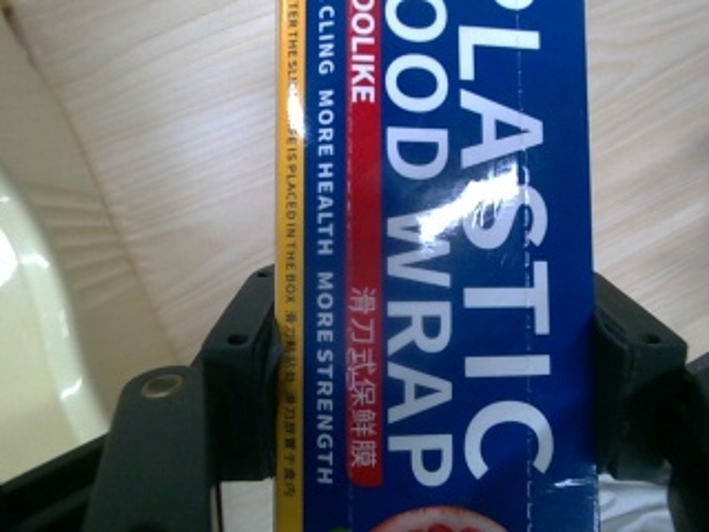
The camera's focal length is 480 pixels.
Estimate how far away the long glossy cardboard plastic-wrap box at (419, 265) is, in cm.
8.3
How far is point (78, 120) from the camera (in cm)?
27.4
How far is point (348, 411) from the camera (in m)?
0.078
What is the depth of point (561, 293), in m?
0.082
